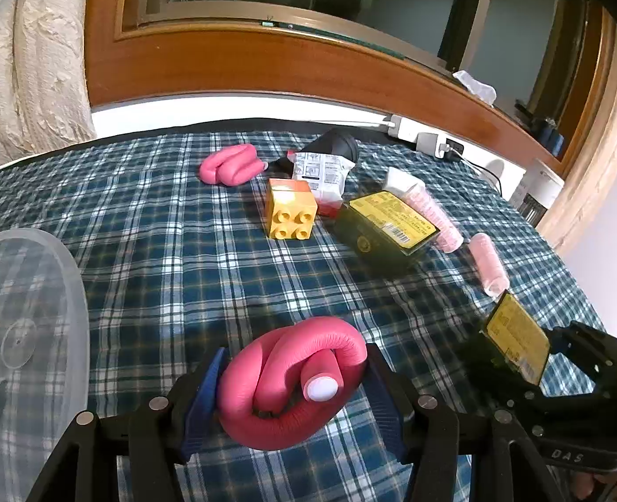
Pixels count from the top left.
Input: The spot at pixel (207, 92) farther than the spot at pixel (415, 423) by?
Output: Roughly 10.1 inches
Input: distance from camera to the spot at pixel (488, 163)?
Output: Roughly 23.9 inches
Input: The spot at pixel (289, 247) nearer to the lens than the spot at pixel (116, 355)? (Y/N)
Output: N
Input: How far from the camera would you say the spot at pixel (77, 340) is?
Output: Roughly 3.1 inches
Input: How far away does the spot at pixel (442, 420) sit from the point where this was shot?
Output: Roughly 2.4 inches
